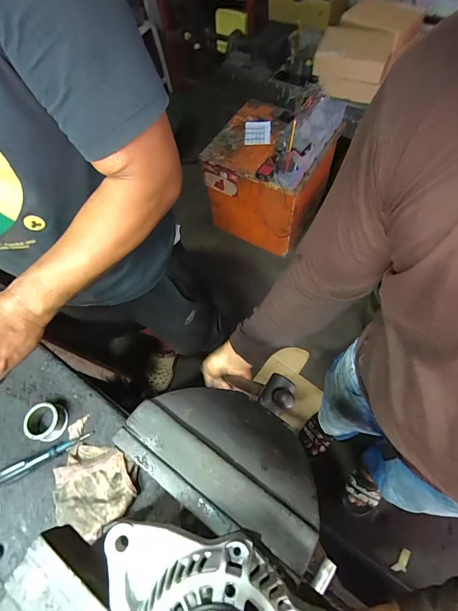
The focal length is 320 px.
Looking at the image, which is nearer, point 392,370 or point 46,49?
point 46,49

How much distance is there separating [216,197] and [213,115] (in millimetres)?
485

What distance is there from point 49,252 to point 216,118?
154.9cm

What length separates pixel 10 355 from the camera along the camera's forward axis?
407mm

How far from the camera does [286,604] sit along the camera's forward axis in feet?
0.699

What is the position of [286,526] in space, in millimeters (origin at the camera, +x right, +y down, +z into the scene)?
(49, 188, 268)

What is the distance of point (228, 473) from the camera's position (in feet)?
0.943

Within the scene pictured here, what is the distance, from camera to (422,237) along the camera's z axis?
23.1 centimetres

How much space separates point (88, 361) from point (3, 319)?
0.628 m

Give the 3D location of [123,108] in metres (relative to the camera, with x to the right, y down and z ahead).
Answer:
(-0.114, -0.213, 0.343)

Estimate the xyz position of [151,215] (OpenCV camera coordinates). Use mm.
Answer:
(-107, -124, 436)

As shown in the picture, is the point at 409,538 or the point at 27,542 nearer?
the point at 27,542

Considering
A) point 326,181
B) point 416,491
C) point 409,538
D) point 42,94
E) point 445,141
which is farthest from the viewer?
point 326,181

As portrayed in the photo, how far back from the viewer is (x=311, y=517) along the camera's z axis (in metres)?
0.276

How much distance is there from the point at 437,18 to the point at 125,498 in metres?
2.231

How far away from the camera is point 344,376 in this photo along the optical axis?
60.5 cm

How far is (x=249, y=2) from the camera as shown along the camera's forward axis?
184.7cm

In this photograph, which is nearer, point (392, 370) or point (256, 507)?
point (256, 507)

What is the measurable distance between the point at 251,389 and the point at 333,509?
2.768 feet

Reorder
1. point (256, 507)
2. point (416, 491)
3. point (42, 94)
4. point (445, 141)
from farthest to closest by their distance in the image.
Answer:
point (416, 491) > point (42, 94) > point (256, 507) > point (445, 141)

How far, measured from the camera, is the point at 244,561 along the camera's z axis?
22.2cm

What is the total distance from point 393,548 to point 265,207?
1.335m

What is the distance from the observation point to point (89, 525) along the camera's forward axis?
472mm
